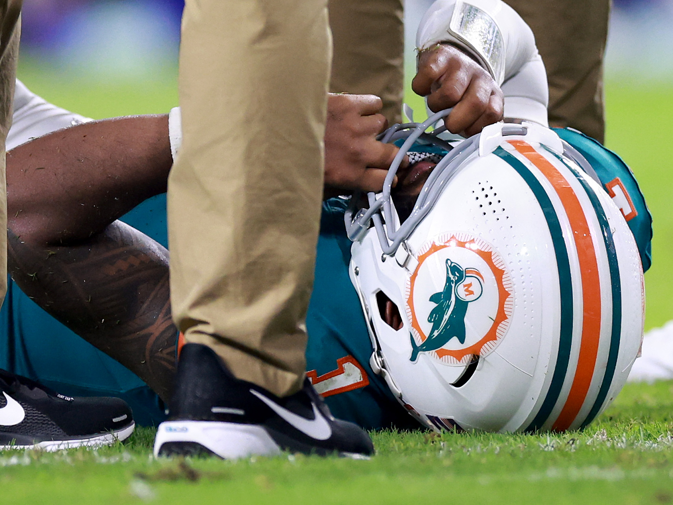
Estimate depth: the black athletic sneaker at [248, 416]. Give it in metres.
1.45 metres

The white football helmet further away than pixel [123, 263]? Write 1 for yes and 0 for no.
0

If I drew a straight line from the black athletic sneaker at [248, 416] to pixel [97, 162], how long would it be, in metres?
0.54 metres

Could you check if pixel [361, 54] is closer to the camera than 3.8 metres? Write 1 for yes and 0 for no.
1

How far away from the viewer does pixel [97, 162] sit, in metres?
1.92 metres

